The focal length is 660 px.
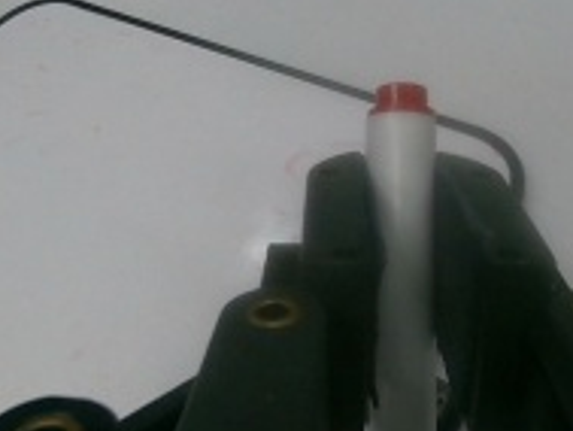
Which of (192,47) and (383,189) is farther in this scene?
(192,47)

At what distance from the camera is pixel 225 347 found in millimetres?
67

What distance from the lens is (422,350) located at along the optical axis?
9.4 centimetres

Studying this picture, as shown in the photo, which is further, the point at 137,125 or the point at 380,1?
the point at 380,1

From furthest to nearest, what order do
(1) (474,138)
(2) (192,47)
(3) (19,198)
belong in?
1. (2) (192,47)
2. (3) (19,198)
3. (1) (474,138)

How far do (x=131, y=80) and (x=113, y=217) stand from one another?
2.27 inches

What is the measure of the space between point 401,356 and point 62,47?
0.190 meters

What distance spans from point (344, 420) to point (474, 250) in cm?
2.5

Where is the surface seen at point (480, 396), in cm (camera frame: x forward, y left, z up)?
(7.7, -2.3, -2.1)

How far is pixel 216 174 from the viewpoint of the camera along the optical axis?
18.2 centimetres

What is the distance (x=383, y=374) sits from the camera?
9.4cm

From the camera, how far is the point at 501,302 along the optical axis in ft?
0.241

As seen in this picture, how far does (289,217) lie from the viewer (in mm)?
168

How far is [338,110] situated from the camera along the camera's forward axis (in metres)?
0.189

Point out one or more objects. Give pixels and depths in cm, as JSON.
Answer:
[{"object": "marker", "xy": [401, 283], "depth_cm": 9.4}]

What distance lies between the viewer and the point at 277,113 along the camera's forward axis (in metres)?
0.194

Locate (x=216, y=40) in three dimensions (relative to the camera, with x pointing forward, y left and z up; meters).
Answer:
(0.227, 0.023, 0.060)

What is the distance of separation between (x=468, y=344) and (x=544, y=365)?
0.034 ft
